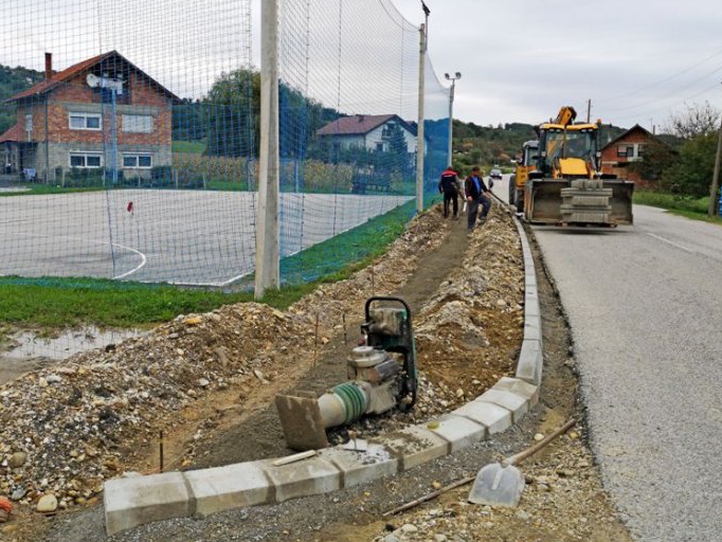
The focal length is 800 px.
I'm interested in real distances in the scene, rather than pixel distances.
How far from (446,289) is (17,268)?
23.9 ft

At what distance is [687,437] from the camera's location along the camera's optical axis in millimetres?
5066

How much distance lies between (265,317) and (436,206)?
20917mm

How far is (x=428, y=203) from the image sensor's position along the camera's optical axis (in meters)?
32.4

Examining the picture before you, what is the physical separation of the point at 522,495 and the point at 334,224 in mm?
11573

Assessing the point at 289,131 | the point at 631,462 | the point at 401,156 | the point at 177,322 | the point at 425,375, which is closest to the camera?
the point at 631,462

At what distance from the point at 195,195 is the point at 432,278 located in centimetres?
395

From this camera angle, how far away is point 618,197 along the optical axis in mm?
20444

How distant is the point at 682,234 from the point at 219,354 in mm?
16794

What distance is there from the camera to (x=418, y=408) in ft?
17.7

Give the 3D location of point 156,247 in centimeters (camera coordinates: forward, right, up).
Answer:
(1551, -392, 46)

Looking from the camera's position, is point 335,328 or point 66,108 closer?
point 335,328

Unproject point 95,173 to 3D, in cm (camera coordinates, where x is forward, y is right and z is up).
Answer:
(1550, -507, 188)

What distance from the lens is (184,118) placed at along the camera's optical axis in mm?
10903

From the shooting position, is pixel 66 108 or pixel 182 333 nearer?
pixel 182 333

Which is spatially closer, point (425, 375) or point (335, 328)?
point (425, 375)

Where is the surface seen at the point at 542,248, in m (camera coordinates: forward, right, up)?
(16.14, 3.68, 0.46)

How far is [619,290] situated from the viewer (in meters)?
10.6

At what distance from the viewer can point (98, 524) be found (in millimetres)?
3944

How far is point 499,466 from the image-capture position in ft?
14.2

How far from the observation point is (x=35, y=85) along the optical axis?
12676 mm

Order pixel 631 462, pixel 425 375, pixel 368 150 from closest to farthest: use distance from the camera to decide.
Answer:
pixel 631 462
pixel 425 375
pixel 368 150

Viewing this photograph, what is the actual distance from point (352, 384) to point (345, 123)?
11156 mm
